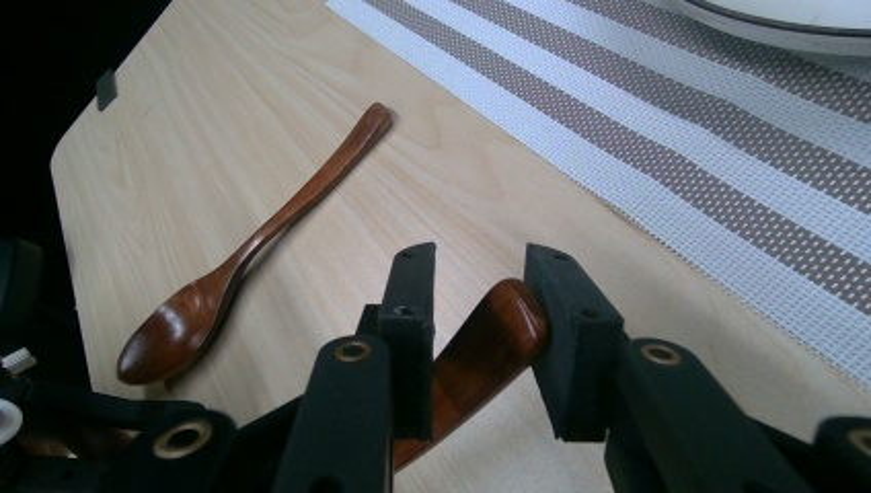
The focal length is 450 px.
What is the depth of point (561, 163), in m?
0.166
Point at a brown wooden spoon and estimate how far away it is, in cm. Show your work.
Position in the image: (167, 344)
Opposite edges: (127, 383), (392, 119)
Size in pixels = √((392 - 127)² + (383 - 119)²) = 374 px
True size ≈ 17.9 cm
Depth = focal length × true size / size in pixels = 450 × 17.9 / 374 = 21.5 cm
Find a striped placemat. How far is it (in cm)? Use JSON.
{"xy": [705, 126], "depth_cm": 14.5}
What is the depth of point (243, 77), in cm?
29.2
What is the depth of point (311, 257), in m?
0.209
